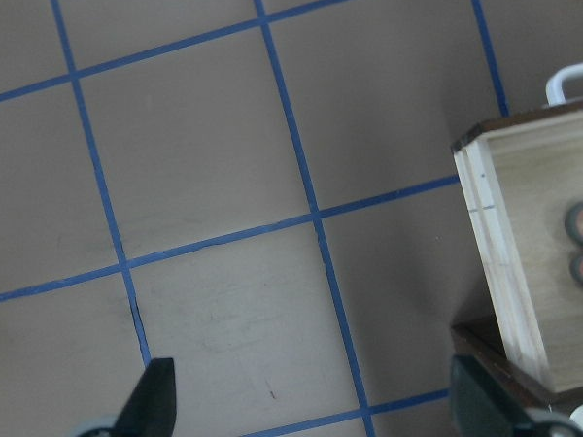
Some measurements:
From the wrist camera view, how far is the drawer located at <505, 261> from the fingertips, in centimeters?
Looks like 27.7 centimeters.

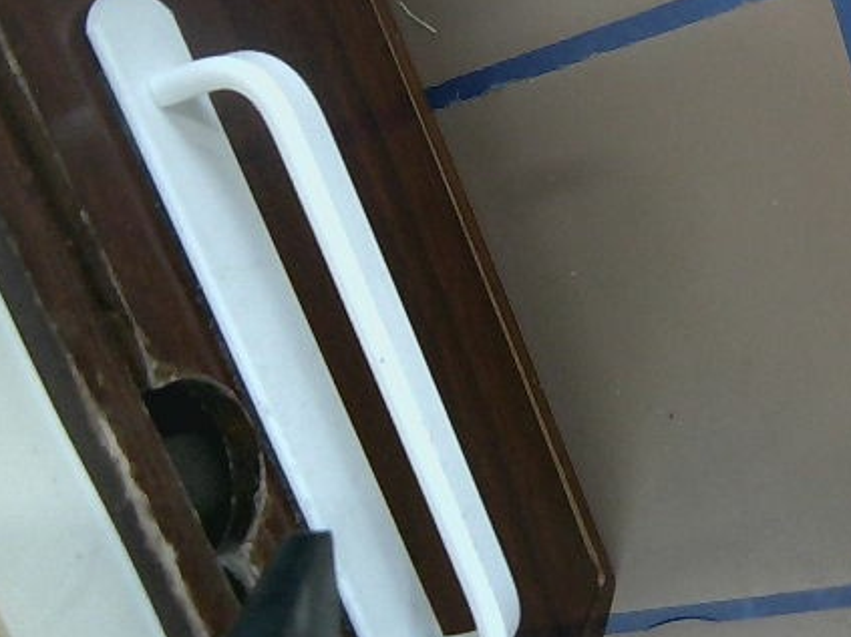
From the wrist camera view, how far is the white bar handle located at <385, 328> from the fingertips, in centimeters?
Looks like 7.3 centimeters.

